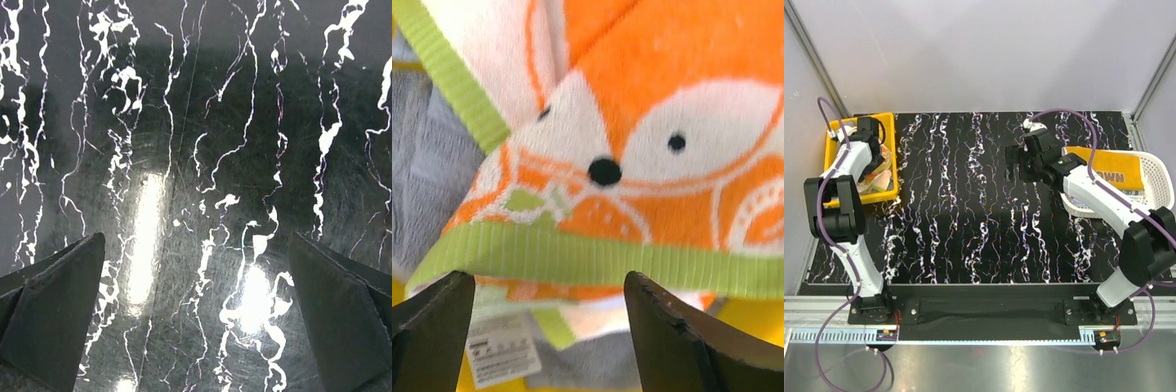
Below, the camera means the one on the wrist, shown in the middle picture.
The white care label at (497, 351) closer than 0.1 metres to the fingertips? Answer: Yes
